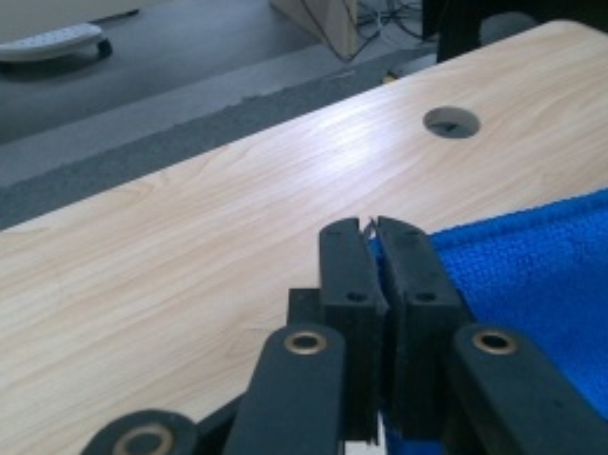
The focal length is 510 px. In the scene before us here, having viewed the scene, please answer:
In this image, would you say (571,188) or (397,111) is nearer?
(571,188)

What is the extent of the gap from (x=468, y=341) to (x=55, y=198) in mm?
1371

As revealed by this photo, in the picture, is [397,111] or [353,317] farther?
[397,111]

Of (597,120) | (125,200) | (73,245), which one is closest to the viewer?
(73,245)

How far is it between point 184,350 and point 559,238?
0.226m

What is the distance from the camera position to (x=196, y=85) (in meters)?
1.616

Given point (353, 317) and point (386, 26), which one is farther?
point (386, 26)

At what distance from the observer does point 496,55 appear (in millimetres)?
523

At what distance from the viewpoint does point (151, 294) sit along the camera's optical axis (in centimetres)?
33.1

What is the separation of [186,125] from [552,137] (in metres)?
1.201

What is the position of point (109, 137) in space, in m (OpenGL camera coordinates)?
(-0.548, 0.254, -1.445)

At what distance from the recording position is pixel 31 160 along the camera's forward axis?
1.388 metres

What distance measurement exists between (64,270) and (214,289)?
4.23 inches

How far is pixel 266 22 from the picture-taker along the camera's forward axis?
1918 mm

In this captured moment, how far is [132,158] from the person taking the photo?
137.4 centimetres

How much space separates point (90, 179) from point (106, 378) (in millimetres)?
1139

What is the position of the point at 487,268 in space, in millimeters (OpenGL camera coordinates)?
(49, -11, -135)

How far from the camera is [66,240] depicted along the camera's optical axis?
14.50 inches

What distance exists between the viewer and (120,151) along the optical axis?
1398 millimetres

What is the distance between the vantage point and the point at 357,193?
38.7cm

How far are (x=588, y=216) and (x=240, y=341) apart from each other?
21.3 cm

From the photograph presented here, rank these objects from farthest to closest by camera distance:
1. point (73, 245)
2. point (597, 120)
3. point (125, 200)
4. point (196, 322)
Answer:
point (597, 120) > point (125, 200) > point (73, 245) > point (196, 322)

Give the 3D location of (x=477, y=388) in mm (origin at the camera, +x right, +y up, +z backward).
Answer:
(22, -20, -62)
